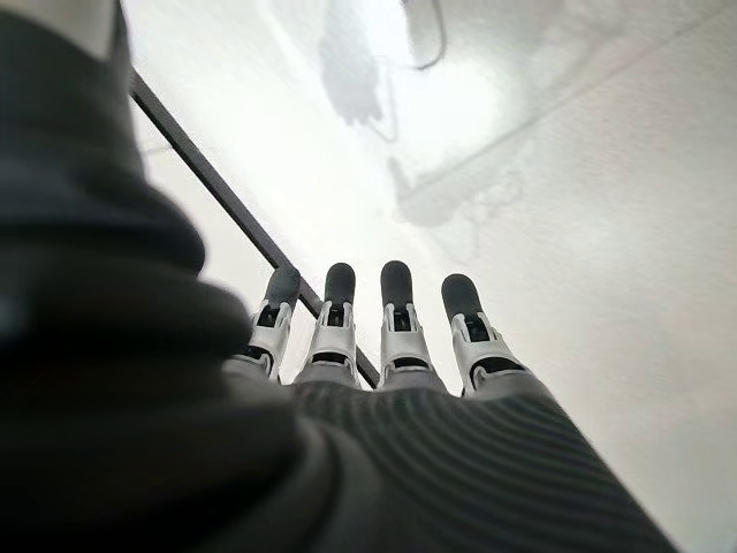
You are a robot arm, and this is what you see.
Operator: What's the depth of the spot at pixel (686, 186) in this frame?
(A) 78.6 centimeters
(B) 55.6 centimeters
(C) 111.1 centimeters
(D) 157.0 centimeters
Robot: (B) 55.6 centimeters
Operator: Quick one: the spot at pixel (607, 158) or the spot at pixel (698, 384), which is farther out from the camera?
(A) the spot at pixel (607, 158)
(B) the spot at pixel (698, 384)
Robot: (B) the spot at pixel (698, 384)
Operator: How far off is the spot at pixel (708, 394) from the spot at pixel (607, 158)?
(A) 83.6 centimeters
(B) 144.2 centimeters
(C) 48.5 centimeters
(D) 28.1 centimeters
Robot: (C) 48.5 centimeters
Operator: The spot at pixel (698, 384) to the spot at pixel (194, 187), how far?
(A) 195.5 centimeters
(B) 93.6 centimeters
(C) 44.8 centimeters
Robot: (B) 93.6 centimeters
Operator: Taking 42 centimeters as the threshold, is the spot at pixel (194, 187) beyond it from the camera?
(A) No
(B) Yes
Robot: (B) Yes
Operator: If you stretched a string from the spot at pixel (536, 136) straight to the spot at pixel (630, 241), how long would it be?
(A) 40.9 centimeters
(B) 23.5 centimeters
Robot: (B) 23.5 centimeters
